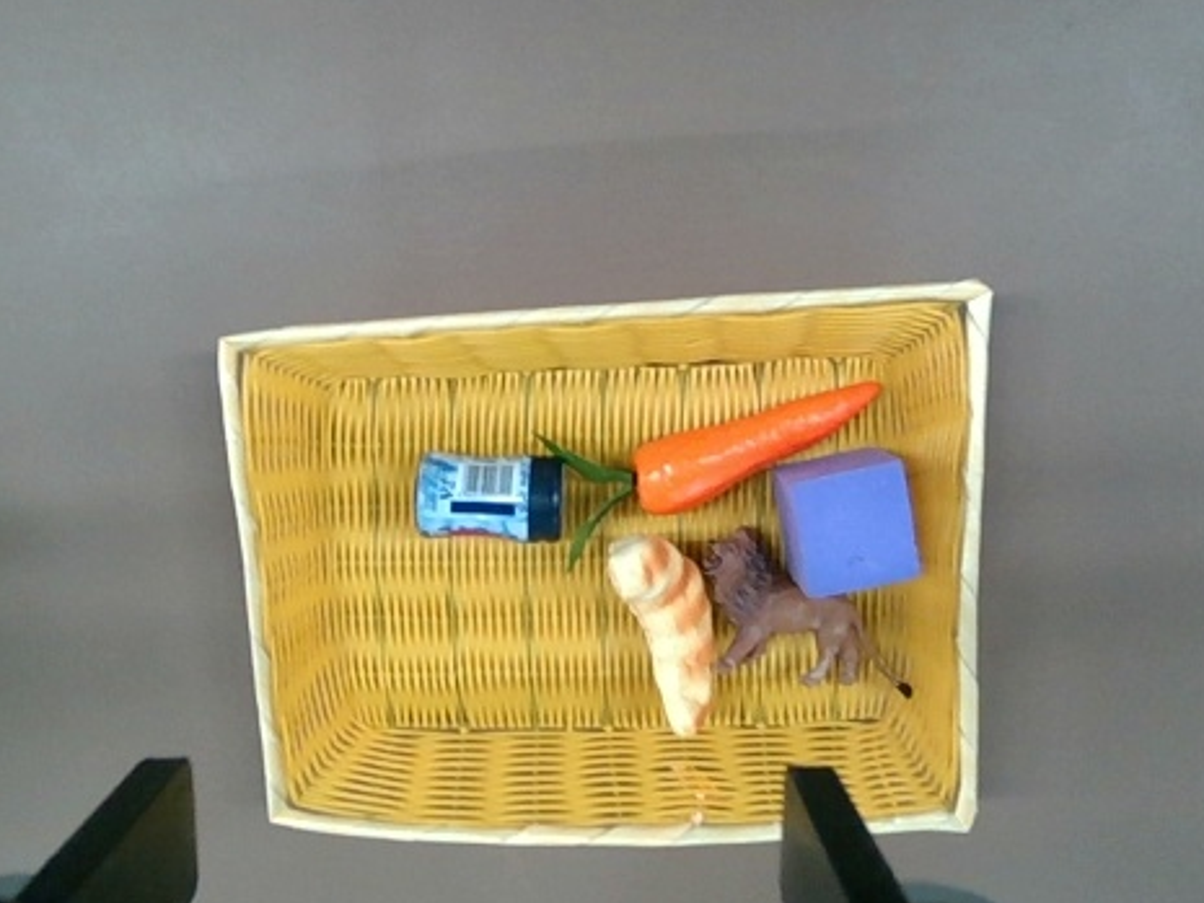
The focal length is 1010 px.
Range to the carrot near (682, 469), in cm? 54.2 centimeters.
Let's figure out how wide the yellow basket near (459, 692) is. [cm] 38.1 centimeters wide.
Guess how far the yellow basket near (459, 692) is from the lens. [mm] I'd say 602 millimeters.
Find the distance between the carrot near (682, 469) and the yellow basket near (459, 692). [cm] 19.6 centimeters
